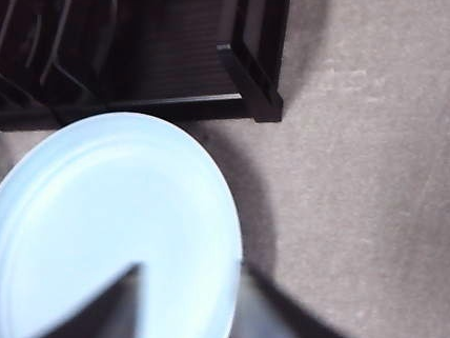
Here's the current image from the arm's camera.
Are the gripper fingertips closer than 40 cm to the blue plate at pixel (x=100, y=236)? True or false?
true
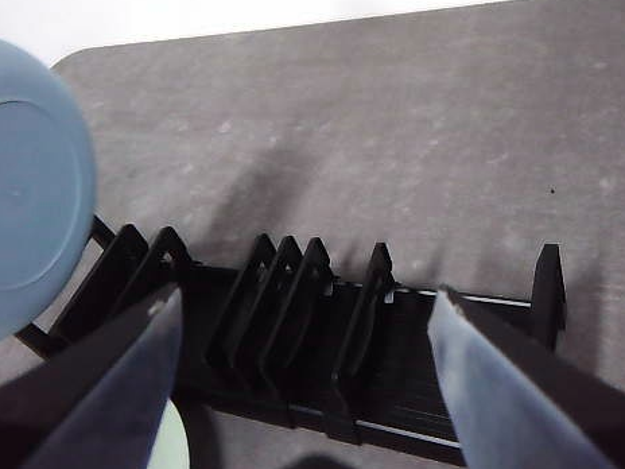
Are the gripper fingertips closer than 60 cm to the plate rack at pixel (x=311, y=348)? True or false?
true
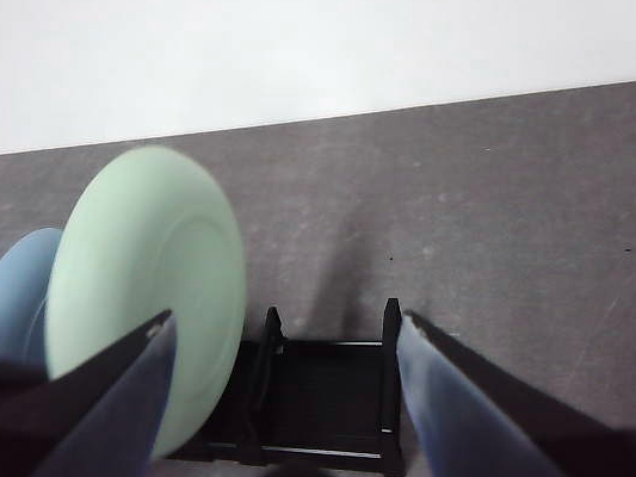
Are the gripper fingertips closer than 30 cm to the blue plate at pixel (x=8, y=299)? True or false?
false
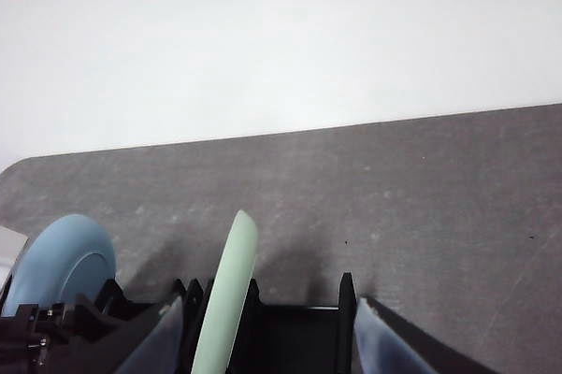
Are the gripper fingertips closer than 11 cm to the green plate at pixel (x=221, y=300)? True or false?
false
